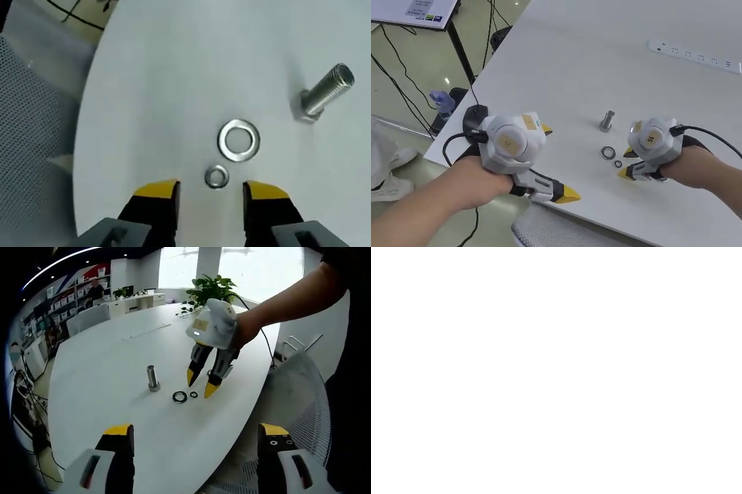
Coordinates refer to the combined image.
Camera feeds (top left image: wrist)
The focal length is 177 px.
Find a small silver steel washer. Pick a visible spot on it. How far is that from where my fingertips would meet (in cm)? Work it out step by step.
Where the fingertips would meet: pixel (208, 186), depth ≈ 12.5 cm
Small silver steel washer: pixel (217, 177), depth ≈ 12.8 cm
Forward = object depth − fingertip depth = 12.8 − 12.5 = 0.3 cm
Right of the fingertips ≈ 0.7 cm
Down from the fingertips ≈ -0.7 cm
Straight-line distance = √(forward² + right² + down²) = √(0.3² + 0.7² + (-0.7)²) = 1.0 cm
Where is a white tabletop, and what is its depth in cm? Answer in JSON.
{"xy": [179, 53], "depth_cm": 17.3}
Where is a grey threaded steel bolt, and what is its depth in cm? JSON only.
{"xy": [327, 92], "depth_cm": 10.2}
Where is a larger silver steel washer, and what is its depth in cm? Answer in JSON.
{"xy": [238, 139], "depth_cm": 13.8}
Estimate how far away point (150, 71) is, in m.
0.166
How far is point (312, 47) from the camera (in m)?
0.174
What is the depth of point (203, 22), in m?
0.190
